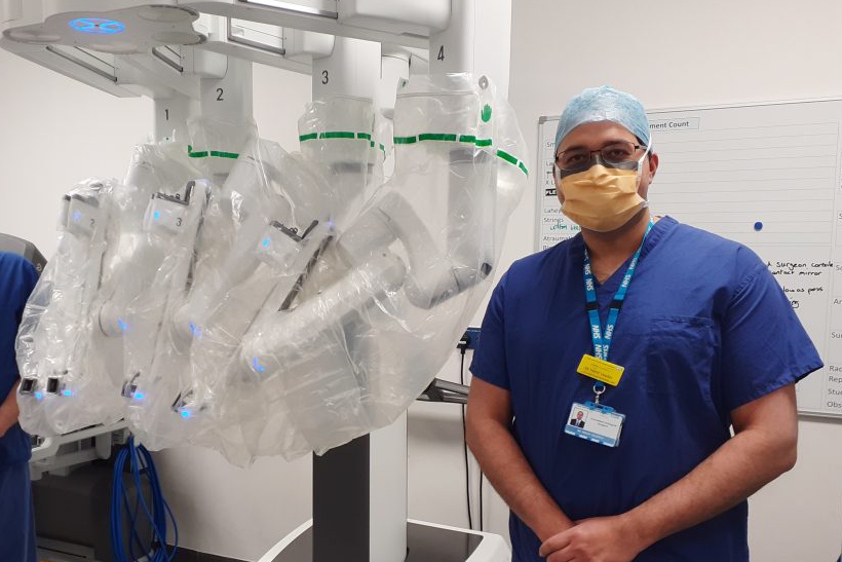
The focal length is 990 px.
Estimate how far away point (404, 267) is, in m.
1.461
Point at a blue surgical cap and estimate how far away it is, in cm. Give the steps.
Position in the image: (605, 111)
Opposite edges: (564, 111), (646, 113)
Span in the image = √((646 − 564)² + (113 − 111)²) = 82 px
Real span ≈ 15.0 cm
Distance from the camera = focal length × real span / span in the image = 990 × 15.0 / 82 = 181.1 cm
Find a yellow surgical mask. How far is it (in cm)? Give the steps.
Position in the image: (601, 197)
Opposite edges: (565, 199), (646, 200)
Span in the image = √((646 − 565)² + (200 − 199)²) = 81 px
Real span ≈ 14.7 cm
Distance from the camera = focal length × real span / span in the image = 990 × 14.7 / 81 = 179.7 cm
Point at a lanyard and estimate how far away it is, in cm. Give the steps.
Position in the image: (616, 302)
Opposite edges: (594, 356), (649, 221)
Span in the image = √((649 − 594)² + (356 − 221)²) = 146 px
Real span ≈ 26.2 cm
Distance from the camera = focal length × real span / span in the image = 990 × 26.2 / 146 = 177.7 cm
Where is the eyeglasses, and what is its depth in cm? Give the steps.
Position in the image: (605, 153)
Opposite edges: (555, 161), (646, 150)
Span in the image = √((646 − 555)² + (161 − 150)²) = 92 px
Real span ≈ 16.8 cm
Distance from the camera = focal length × real span / span in the image = 990 × 16.8 / 92 = 180.8 cm
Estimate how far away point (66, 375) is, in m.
1.647
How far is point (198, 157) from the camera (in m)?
1.789
